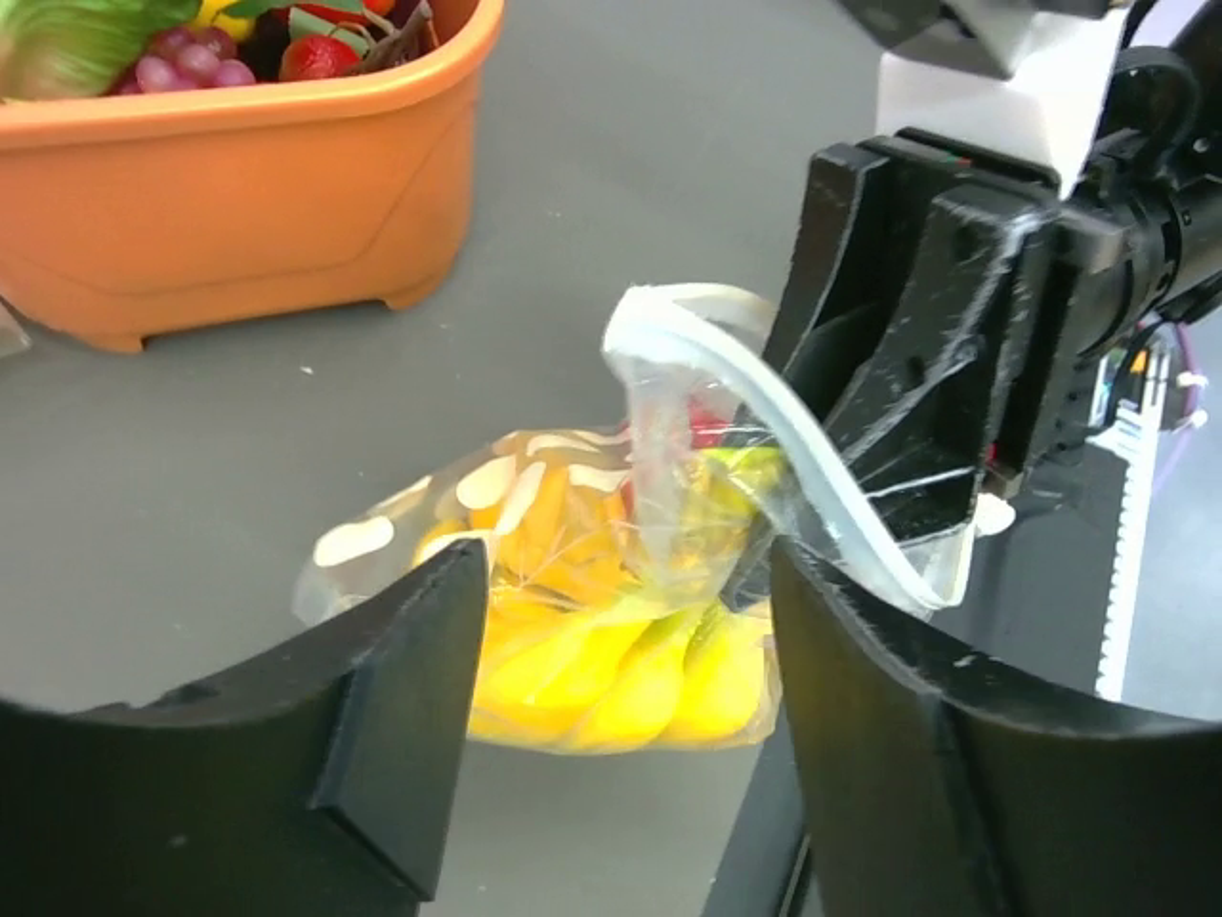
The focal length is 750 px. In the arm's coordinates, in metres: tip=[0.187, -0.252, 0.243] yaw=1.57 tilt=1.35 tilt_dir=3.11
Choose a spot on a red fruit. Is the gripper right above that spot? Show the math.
Red fruit: pixel (316, 56)
Going straight down, the gripper lands at: (593, 646)
Gap right in the picture ≈ -0.144 m
Gap up in the picture ≈ 0.294 m
Picture right, in the arm's axes = (cos(yaw), sin(yaw)) = (cos(1.57), sin(1.57)) = (0.001, 1.000)
Picture up, in the arm's axes = (-sin(yaw), cos(yaw)) = (-1.000, 0.001)
Move = gap right × picture right + gap up × picture up = -0.144 × (0.001, 1.000) + 0.294 × (-1.000, 0.001) = (-0.294, -0.144) m
Goal = tip + move = (0.187, -0.252) + (-0.294, -0.144) = (-0.107, -0.396) m
Distance to move = √((-0.294)² + (-0.144)²) = 0.327 m
Lined up (within 0.02 m)? 0.327 ≥ 0.02, so no
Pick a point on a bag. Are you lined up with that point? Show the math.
Bag: pixel (575, 591)
Going straight down, the gripper lands at: (593, 646)
Gap right in the picture ≈ -0.006 m
Gap up in the picture ≈ 0.014 m
Picture right, in the arm's axes = (cos(yaw), sin(yaw)) = (cos(1.57), sin(1.57)) = (0.001, 1.000)
Picture up, in the arm's axes = (-sin(yaw), cos(yaw)) = (-1.000, 0.001)
Move = gap right × picture right + gap up × picture up = -0.006 × (0.001, 1.000) + 0.014 × (-1.000, 0.001) = (-0.014, -0.006) m
Goal = tip + move = (0.187, -0.252) + (-0.014, -0.006) = (0.173, -0.258) m
Distance to move = √((-0.014)² + (-0.006)²) = 0.015 m
Lined up (within 0.02 m)? 0.015 < 0.02, so yes
